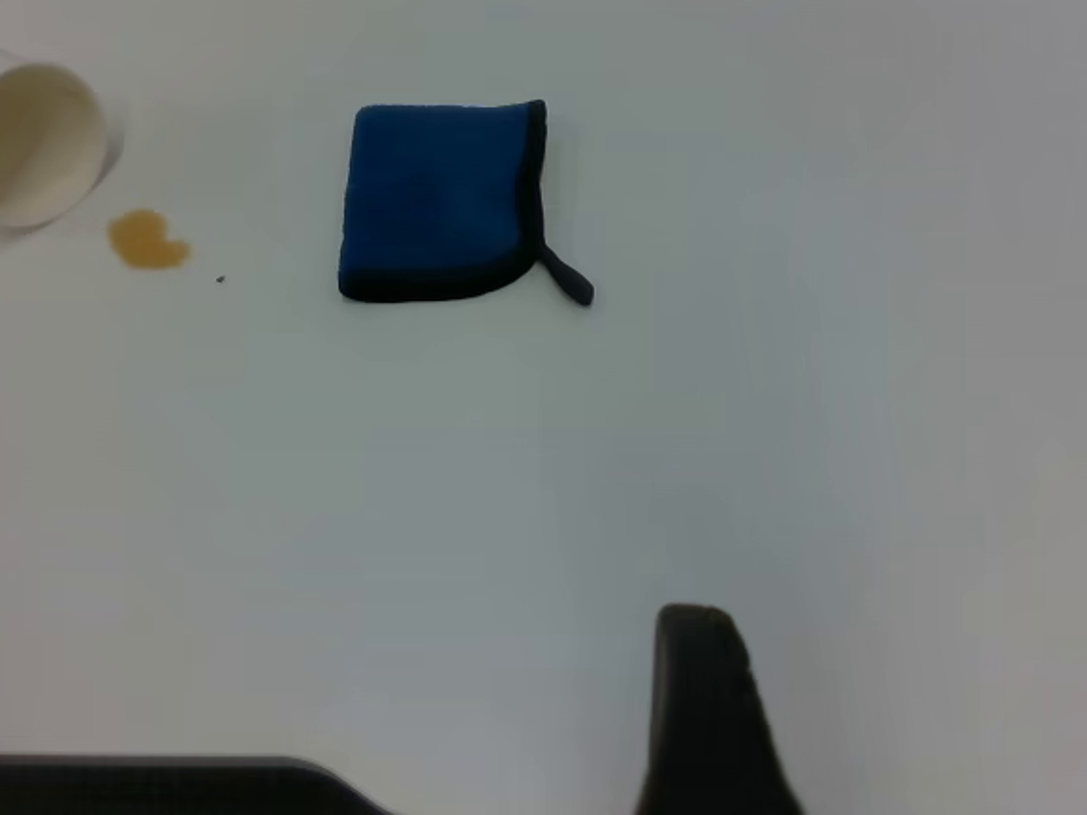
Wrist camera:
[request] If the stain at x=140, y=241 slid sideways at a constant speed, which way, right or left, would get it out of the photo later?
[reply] right
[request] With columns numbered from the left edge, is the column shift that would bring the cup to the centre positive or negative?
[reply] positive
